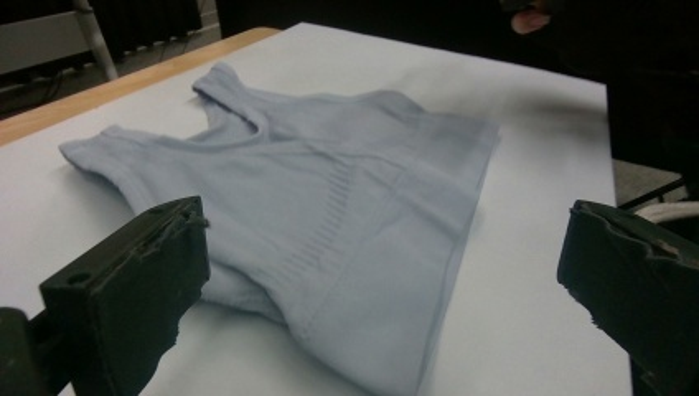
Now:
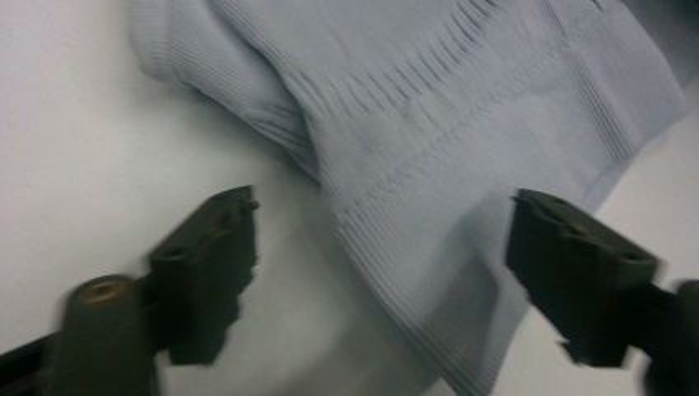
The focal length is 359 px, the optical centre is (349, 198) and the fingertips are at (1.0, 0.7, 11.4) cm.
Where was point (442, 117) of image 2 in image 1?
[340, 261]
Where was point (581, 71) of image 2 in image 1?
[410, 203]
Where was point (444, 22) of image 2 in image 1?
[325, 209]
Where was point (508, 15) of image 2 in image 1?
[357, 192]
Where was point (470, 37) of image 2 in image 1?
[341, 211]
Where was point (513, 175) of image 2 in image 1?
[392, 275]
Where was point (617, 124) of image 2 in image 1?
[443, 221]
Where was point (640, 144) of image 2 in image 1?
[463, 228]
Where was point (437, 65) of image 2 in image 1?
[328, 233]
